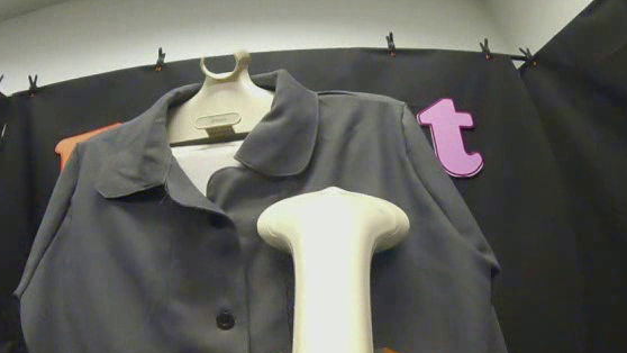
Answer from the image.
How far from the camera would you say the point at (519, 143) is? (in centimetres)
110.2
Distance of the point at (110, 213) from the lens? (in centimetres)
33.4
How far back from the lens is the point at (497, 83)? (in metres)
1.207
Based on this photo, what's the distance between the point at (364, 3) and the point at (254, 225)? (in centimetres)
227.9
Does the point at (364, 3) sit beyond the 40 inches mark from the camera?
Yes
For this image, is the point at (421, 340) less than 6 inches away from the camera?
No
